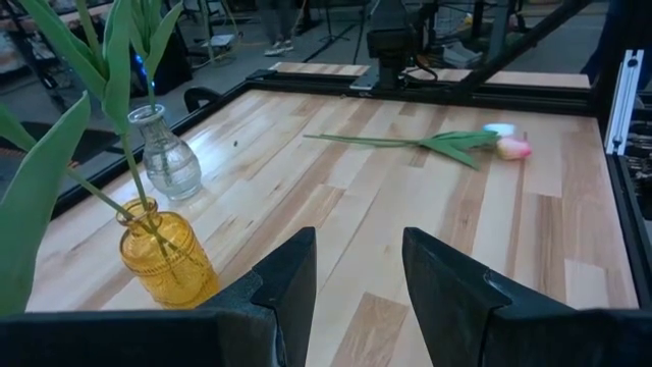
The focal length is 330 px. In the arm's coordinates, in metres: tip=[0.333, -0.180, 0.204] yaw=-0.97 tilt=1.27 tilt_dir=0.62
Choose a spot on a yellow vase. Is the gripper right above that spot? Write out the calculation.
Yellow vase: at (170, 265)
Going straight down, the gripper lands: below the picture
Offset right in the picture ~ -0.167 m
Offset up in the picture ~ 0.119 m
Picture right, in the arm's axes = (cos(yaw), sin(yaw)) = (cos(-0.97), sin(-0.97)) = (0.565, -0.825)
Picture up, in the arm's axes = (-sin(yaw), cos(yaw)) = (0.825, 0.565)
Move = offset right * picture right + offset up * picture up = -0.167 * (0.565, -0.825) + 0.119 * (0.825, 0.565) = (0.004, 0.205) m
Goal = tip + move = (0.333, -0.180) + (0.004, 0.205) = (0.337, 0.025) m
Distance to move = sqrt(0.004**2 + 0.205**2) = 0.205 m
Lined up (within 0.02 m)? 0.205 >= 0.02, so no
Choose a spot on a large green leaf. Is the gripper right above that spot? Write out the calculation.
Large green leaf: at (33, 192)
Going straight down, the gripper lands: below the picture
Offset right in the picture ~ -0.111 m
Offset up in the picture ~ 0.013 m
Picture right, in the arm's axes = (cos(yaw), sin(yaw)) = (cos(-0.97), sin(-0.97)) = (0.565, -0.825)
Picture up, in the arm's axes = (-sin(yaw), cos(yaw)) = (0.825, 0.565)
Move = offset right * picture right + offset up * picture up = -0.111 * (0.565, -0.825) + 0.013 * (0.825, 0.565) = (-0.052, 0.099) m
Goal = tip + move = (0.333, -0.180) + (-0.052, 0.099) = (0.281, -0.081) m
Distance to move = sqrt((-0.052)**2 + 0.099**2) = 0.112 m
Lined up (within 0.02 m)? 0.112 >= 0.02, so no
